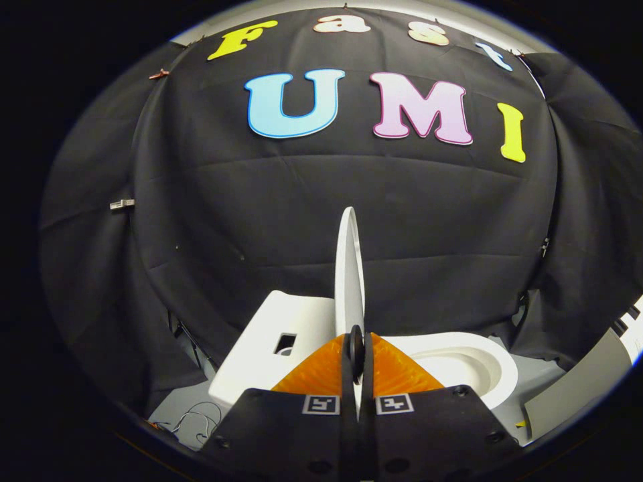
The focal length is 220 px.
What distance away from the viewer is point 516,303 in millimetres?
892

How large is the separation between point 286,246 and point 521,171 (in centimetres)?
107.3

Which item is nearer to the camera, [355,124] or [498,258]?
[355,124]

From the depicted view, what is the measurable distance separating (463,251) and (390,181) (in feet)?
1.555

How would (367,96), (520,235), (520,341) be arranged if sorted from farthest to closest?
1. (520,341)
2. (520,235)
3. (367,96)

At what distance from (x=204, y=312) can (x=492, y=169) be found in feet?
4.916

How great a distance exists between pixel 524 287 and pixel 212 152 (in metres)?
1.755

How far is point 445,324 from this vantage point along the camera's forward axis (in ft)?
3.081

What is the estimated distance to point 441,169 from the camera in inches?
25.08

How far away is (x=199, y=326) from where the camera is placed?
0.926m

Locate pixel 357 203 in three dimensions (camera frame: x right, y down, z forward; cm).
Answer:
(11.6, -14.5, 70.0)

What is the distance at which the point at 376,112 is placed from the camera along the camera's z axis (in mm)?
573

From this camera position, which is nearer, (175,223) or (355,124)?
(355,124)

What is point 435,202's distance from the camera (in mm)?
689

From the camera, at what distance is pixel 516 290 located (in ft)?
2.764

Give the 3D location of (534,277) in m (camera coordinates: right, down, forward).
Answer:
(1.262, 0.255, 0.790)

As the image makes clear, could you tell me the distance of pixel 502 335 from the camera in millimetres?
1031

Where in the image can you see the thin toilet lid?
[348, 267]
